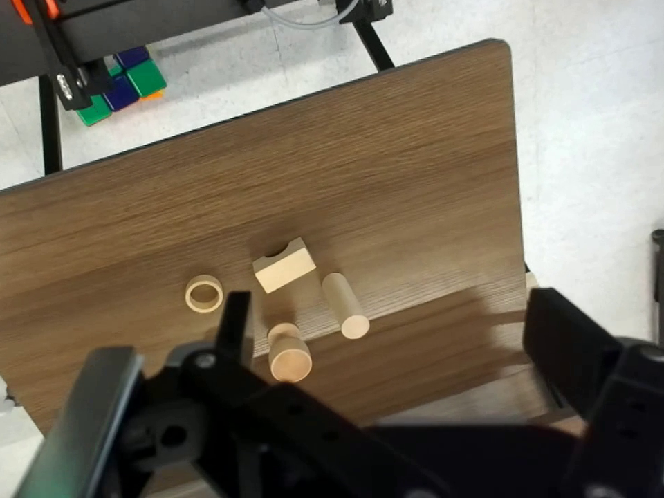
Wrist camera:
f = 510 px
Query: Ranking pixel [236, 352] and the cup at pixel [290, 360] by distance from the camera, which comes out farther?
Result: cup at pixel [290, 360]
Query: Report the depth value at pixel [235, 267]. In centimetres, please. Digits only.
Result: 56.0
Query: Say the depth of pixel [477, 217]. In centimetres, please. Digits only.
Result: 58.9
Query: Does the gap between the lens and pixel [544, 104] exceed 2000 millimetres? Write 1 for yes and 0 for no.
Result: 0
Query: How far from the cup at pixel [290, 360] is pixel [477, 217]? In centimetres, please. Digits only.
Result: 26.8
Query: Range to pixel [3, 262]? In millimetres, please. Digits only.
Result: 503
